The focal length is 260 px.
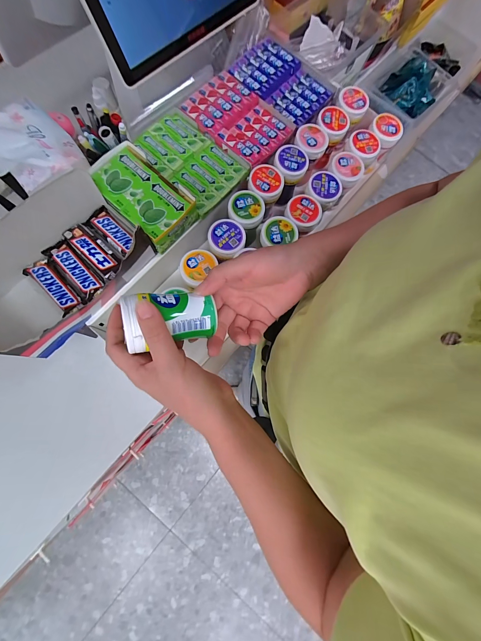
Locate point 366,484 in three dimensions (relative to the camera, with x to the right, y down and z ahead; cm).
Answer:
(6.6, 8.6, 13.8)

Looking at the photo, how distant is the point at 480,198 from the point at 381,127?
0.391 m

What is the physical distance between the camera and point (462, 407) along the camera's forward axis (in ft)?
0.393

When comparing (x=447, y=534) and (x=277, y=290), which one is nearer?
(x=447, y=534)

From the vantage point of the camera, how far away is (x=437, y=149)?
1.639 metres

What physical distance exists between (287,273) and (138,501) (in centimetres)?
126.5

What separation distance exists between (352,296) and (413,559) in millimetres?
151

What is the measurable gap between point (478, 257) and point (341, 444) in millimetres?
131

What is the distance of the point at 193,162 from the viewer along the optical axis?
406mm

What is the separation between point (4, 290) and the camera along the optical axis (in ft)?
1.149

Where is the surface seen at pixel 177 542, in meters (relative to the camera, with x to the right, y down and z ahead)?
(-0.260, 0.914, 1.087)

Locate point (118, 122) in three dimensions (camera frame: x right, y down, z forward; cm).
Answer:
(-17.9, -28.9, 38.7)

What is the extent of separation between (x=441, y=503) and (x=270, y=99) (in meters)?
0.549

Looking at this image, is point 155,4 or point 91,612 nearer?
point 155,4

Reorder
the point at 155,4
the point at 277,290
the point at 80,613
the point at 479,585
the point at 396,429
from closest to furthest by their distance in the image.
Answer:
the point at 479,585 < the point at 396,429 < the point at 277,290 < the point at 155,4 < the point at 80,613

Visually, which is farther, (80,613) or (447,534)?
(80,613)

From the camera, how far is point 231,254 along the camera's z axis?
0.378 m

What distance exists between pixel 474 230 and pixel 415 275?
0.037 m

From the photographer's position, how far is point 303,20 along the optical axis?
20.90 inches

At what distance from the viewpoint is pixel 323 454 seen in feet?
0.532

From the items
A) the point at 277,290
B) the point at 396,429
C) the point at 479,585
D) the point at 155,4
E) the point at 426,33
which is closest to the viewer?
the point at 479,585

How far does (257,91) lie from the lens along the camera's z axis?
428 millimetres

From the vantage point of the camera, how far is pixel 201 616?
102.9 cm
